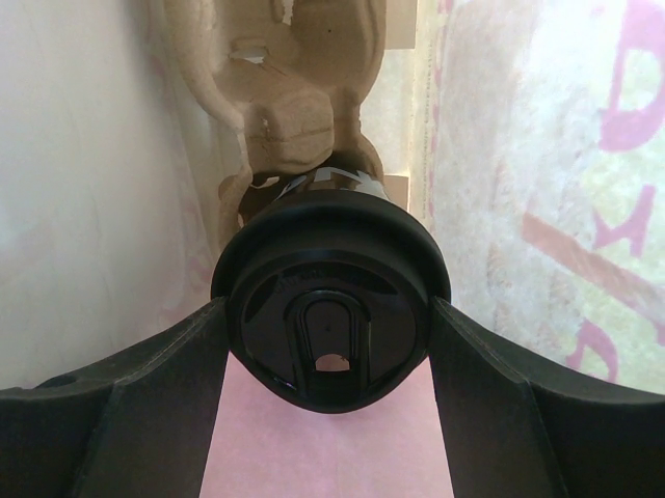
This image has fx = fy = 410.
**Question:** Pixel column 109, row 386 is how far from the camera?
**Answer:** About 6.9 cm

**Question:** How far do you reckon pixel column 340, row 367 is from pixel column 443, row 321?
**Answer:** About 4.5 cm

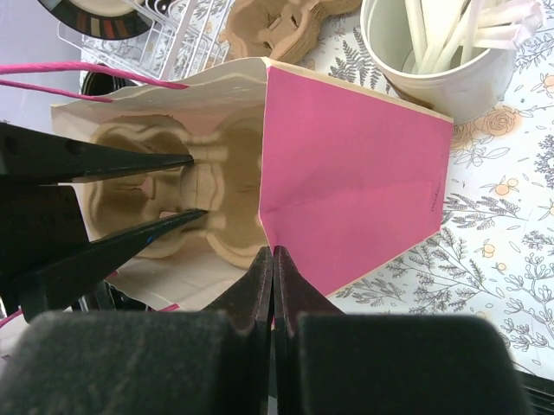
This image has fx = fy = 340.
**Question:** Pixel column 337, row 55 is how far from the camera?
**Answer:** About 42.0 cm

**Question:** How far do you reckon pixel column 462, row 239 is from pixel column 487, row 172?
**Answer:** About 7.2 cm

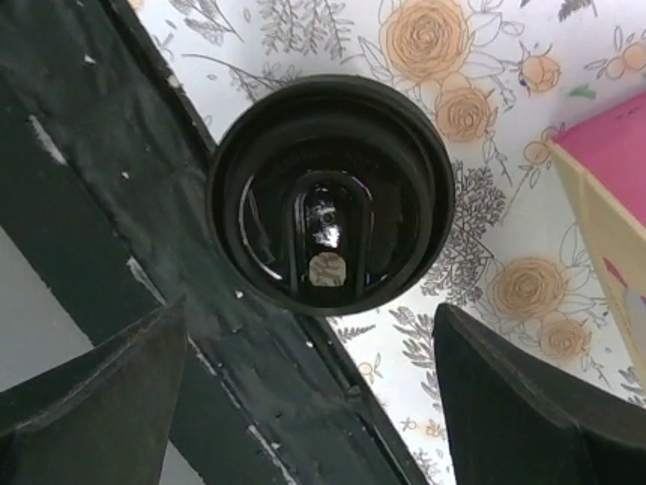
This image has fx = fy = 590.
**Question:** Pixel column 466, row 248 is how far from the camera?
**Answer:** About 32.0 cm

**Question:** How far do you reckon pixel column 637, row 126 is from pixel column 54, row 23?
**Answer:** About 26.9 cm

